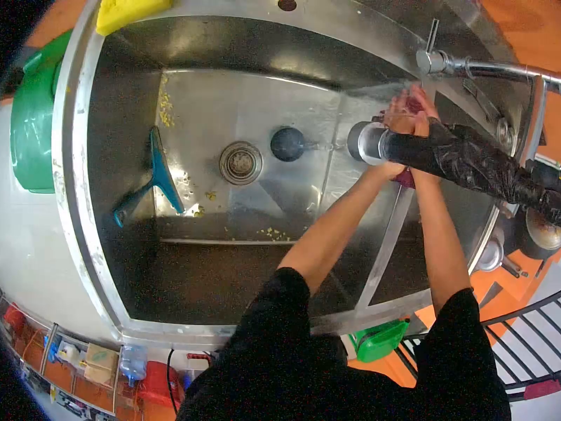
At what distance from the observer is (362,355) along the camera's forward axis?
122.1cm

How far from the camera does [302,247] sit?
0.966ft

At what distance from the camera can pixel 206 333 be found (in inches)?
14.89

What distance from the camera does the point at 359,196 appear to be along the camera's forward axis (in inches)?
11.94

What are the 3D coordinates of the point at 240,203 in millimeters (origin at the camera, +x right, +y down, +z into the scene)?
(-113, -20, 609)

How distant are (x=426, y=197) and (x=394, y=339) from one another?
4.945 ft

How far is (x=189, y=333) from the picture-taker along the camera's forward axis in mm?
369

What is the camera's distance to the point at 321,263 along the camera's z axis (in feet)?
0.95

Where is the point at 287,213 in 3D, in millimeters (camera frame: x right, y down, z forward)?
(22, 9, 659)

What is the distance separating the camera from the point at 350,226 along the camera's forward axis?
0.993 ft

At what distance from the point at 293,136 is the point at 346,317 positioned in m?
0.48

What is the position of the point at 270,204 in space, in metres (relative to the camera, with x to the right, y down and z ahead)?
(-0.028, -0.017, 0.637)

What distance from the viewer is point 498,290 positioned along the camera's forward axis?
679 millimetres

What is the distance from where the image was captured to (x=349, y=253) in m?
0.40
